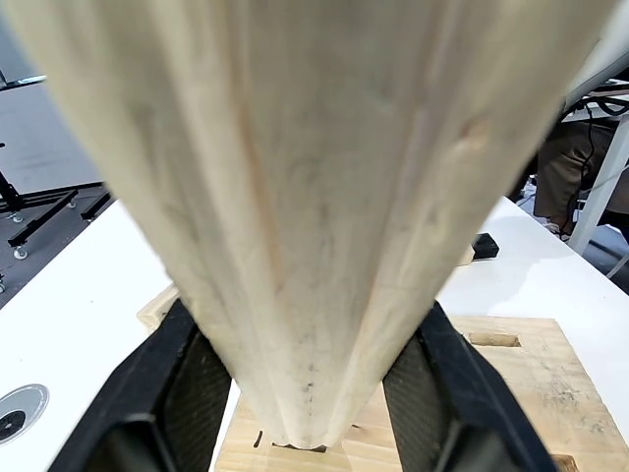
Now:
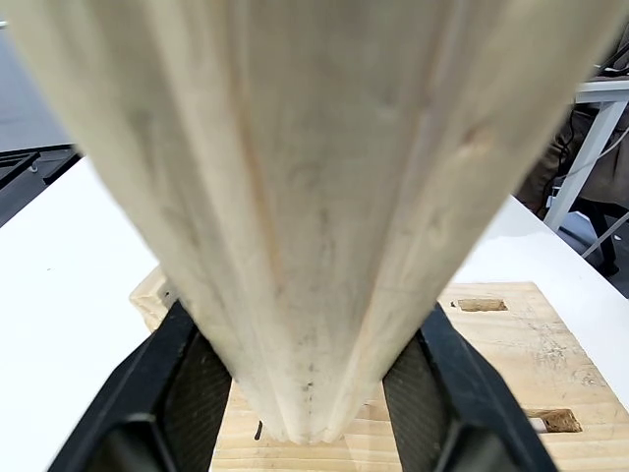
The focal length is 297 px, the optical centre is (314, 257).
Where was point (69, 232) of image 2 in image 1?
[108, 267]
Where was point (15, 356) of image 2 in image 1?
[59, 385]
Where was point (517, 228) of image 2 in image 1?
[536, 249]
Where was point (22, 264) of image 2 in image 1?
[65, 298]
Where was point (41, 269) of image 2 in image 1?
[83, 303]
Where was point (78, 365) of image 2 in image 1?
hidden
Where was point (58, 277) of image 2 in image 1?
[98, 310]
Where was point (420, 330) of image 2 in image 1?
on the gripper
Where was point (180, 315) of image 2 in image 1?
on the gripper
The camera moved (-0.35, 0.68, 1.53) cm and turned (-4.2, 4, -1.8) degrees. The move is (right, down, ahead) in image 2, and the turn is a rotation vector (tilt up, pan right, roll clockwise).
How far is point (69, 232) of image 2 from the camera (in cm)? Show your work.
Same point in image 1: (108, 267)
Lens distortion: small
With the camera's turn undone = (108, 267) rotated by (4.2, -4, 1.8) degrees = (76, 238)
Disparity in x = 76 - 69 = 7 px, too small to triangulate
Depth by eye ≈ 39.0 cm
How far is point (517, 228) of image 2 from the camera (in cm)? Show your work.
Same point in image 1: (536, 249)
Lens distortion: small
With the camera's turn undone = (536, 249) rotated by (4.2, -4, 1.8) degrees = (506, 234)
Disparity in x = 506 - 517 = -11 px
Pixels from centre = 506 - 314 = 192 px
Depth = (focal length * move right - pixels from centre * move ahead) / disparity = (297 * (-0.35) - 192 * 1.53) / (-11) = (-103.95 - 293.76) / (-11) = -397.71 / (-11) = 36.2 cm
